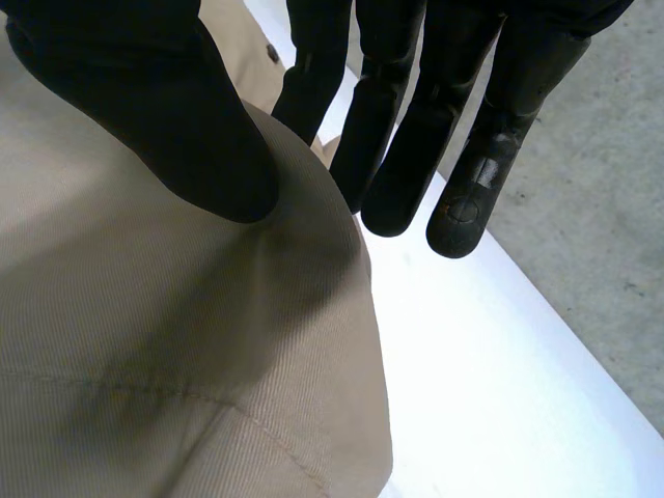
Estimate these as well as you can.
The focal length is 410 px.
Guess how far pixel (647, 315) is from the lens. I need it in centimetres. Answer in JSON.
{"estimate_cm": 59.9}
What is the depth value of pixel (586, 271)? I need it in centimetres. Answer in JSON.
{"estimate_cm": 63.1}
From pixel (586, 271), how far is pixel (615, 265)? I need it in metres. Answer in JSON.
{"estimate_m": 0.039}
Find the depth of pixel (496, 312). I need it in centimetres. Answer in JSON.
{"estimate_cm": 47.7}
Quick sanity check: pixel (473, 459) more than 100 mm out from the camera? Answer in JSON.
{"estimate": true}
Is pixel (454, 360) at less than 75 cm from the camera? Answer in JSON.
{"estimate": true}
